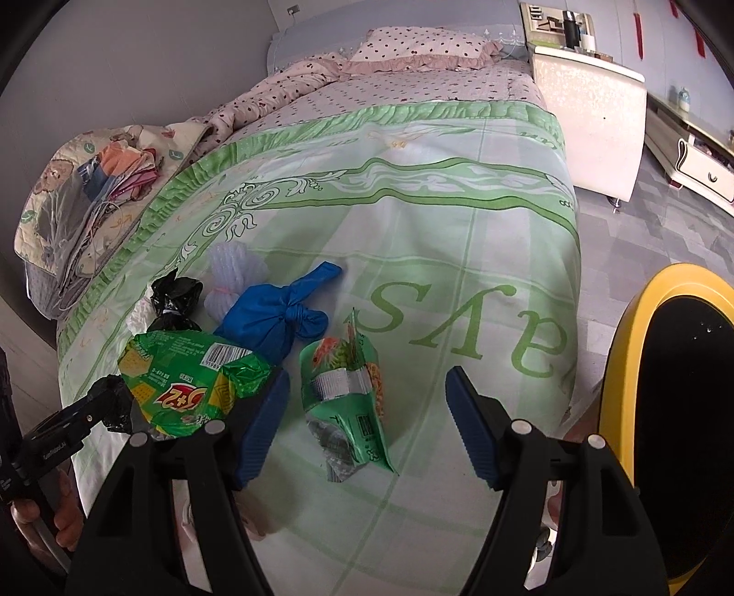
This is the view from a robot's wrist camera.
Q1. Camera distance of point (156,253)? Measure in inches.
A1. about 17.2 inches

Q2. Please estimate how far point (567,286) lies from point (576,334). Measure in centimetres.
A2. about 3.8 centimetres

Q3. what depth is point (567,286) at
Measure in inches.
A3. about 7.2 inches

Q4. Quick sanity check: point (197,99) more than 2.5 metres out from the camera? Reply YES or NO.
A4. NO

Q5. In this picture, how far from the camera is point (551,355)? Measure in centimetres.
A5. about 15.7 centimetres

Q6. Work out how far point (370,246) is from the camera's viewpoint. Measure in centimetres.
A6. about 25.9 centimetres

